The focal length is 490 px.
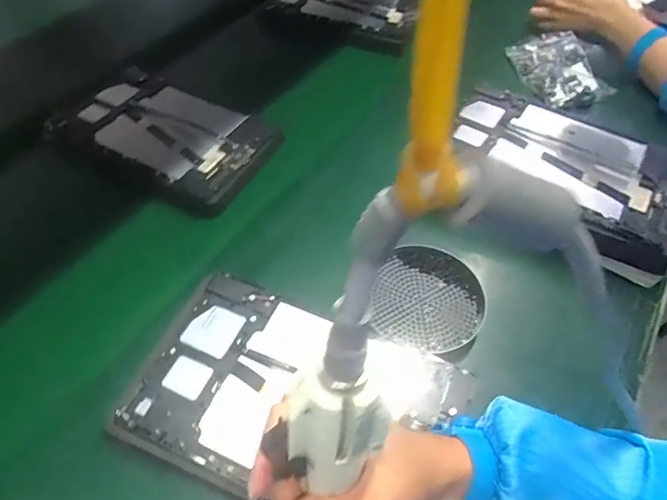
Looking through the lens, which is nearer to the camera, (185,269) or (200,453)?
(200,453)

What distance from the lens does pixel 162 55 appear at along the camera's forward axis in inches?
30.07

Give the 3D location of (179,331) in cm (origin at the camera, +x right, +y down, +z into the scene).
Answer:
(-13.0, 6.9, 41.1)

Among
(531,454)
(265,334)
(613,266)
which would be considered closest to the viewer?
(531,454)

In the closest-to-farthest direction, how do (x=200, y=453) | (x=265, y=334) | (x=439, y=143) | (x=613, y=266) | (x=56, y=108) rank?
(x=439, y=143)
(x=200, y=453)
(x=265, y=334)
(x=613, y=266)
(x=56, y=108)

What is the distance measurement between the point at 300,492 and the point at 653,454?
22.8cm

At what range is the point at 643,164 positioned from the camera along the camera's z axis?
1.584ft

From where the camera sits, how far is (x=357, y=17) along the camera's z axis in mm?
741

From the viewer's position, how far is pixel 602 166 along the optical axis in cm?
49.0

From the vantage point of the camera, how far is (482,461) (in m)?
0.30

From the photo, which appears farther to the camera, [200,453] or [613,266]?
[613,266]

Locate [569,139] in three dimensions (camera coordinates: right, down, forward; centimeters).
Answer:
(24.8, -11.7, 51.6)

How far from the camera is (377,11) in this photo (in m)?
0.76

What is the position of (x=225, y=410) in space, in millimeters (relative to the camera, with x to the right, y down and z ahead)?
(-82, 122, 370)

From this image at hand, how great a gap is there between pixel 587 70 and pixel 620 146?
0.621 ft

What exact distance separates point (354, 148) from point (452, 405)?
280mm

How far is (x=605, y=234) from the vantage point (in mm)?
448

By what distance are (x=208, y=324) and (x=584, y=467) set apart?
29.1 centimetres

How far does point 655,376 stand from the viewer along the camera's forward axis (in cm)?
112.4

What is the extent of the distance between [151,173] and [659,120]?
603mm

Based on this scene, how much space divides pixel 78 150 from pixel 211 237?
199 mm

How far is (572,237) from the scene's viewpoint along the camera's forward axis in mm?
469

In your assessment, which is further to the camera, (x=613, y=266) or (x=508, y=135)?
(x=508, y=135)
